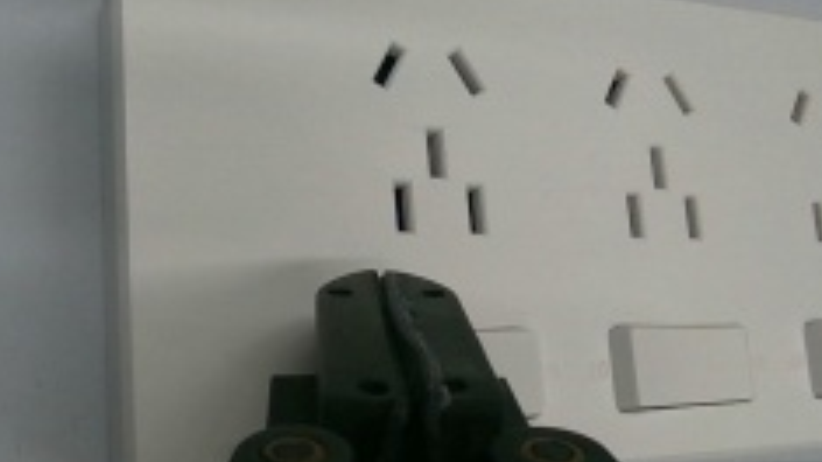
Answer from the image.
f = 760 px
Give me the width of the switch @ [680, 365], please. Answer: 14 mm
